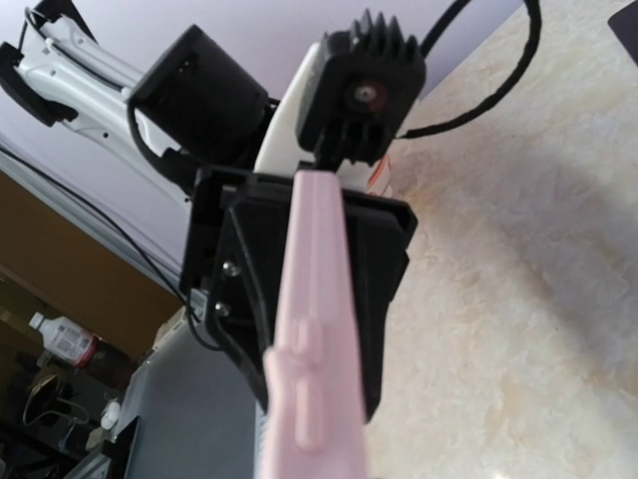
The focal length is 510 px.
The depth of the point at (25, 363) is 540 centimeters.
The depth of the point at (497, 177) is 47 centimeters.
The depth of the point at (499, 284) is 38 centimeters.
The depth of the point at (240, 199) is 19 centimeters.
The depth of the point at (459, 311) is 40 centimeters.
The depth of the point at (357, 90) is 17 centimeters.
